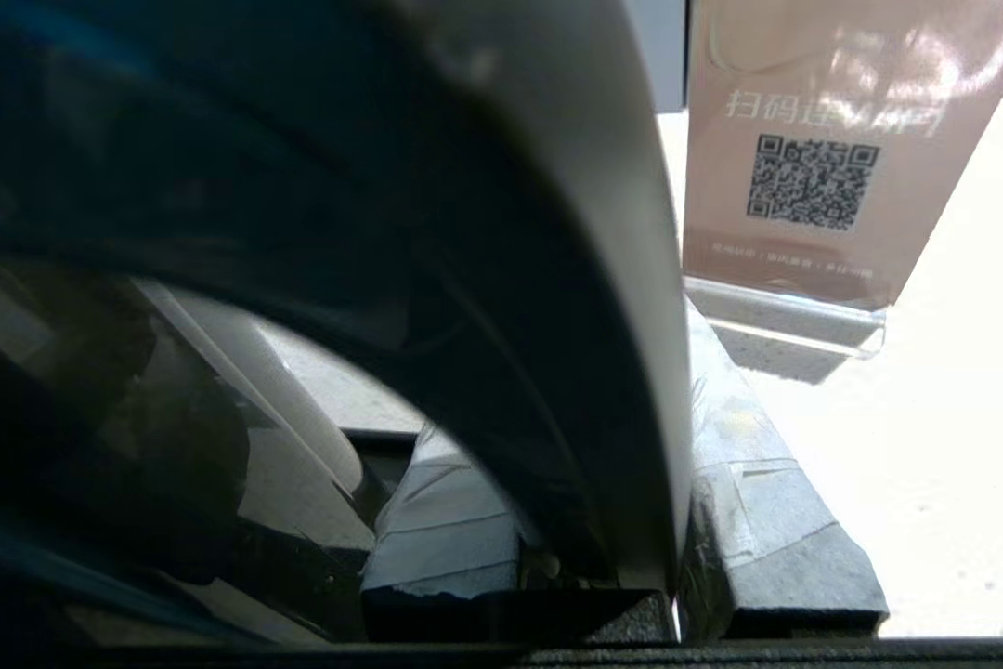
Operator: How about the QR sign, does it exceed 1 inch across?
Robot: Yes
Operator: Find the depth of the QR sign. A rough figure will do.
Robot: About 9 inches
